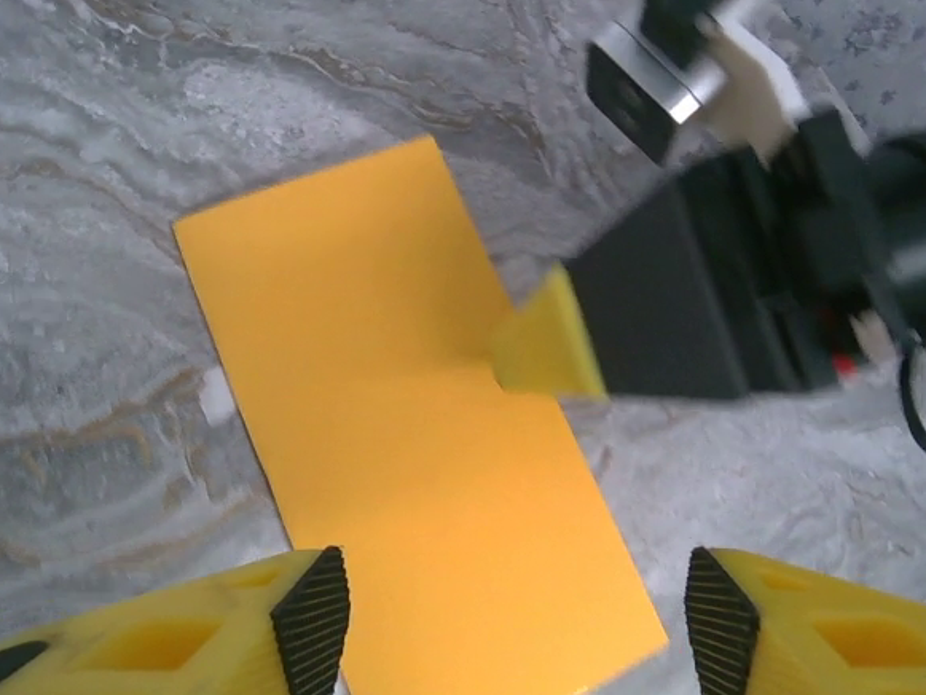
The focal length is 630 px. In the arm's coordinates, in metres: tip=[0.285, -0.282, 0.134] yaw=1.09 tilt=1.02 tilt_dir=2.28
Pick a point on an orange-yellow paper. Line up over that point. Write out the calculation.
Orange-yellow paper: at (353, 298)
Spot straight below the gripper: (310, 620)
Offset right in the picture ≈ -0.006 m (measured in the arm's xy plane; from this camera angle, the point appears right of the landing spot)
Offset up in the picture ≈ 0.100 m
Picture right, in the arm's axes = (cos(yaw), sin(yaw)) = (cos(1.09), sin(1.09)) = (0.462, 0.887)
Picture up, in the arm's axes = (-sin(yaw), cos(yaw)) = (-0.887, 0.462)
Move = offset right · picture right + offset up · picture up = -0.006 · (0.462, 0.887) + 0.100 · (-0.887, 0.462) = (-0.091, 0.041) m
Target = tip + move = (0.285, -0.282) + (-0.091, 0.041) = (0.194, -0.241) m
Distance to move = √((-0.091)² + 0.041²) = 0.100 m
Already lined up (within 0.02 m)? 0.100 ≥ 0.02, so no
